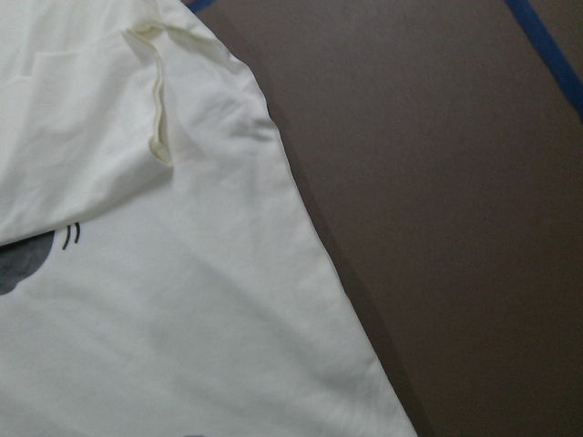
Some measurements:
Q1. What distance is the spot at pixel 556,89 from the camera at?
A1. Somewhere near 216 mm.

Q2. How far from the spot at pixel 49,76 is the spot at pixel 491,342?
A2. ~338 mm

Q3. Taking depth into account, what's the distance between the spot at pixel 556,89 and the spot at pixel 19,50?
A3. About 368 mm.

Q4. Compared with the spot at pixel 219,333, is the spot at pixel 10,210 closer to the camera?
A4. No

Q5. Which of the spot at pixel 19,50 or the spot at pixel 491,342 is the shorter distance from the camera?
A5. the spot at pixel 491,342

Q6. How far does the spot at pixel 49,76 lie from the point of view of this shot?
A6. 308 mm.

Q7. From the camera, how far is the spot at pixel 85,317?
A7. Somewhere near 276 mm.

